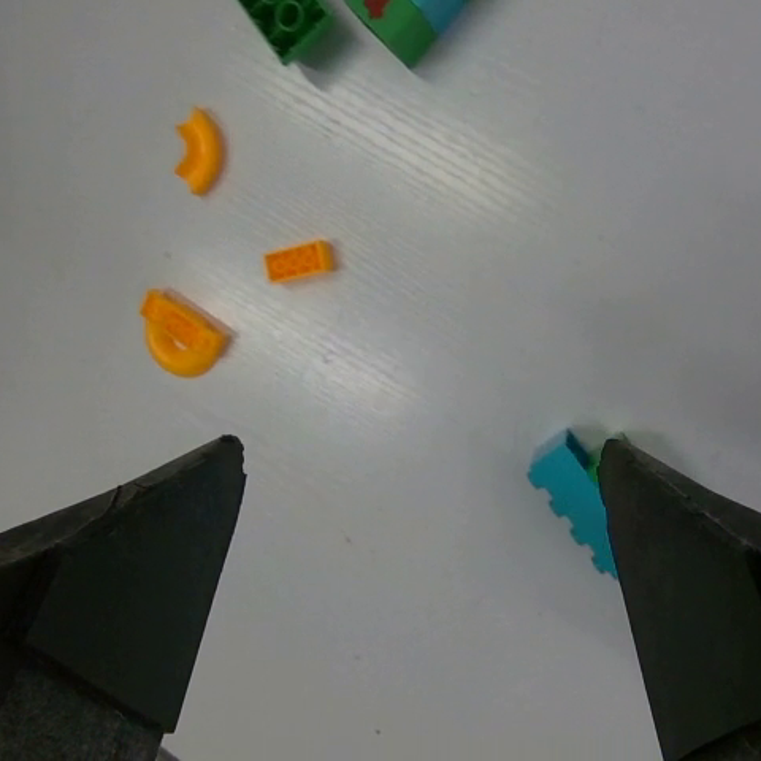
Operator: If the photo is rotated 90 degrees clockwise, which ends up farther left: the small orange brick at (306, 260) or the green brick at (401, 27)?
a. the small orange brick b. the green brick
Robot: a. the small orange brick
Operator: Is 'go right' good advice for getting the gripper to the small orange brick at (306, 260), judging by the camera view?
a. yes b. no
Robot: b. no
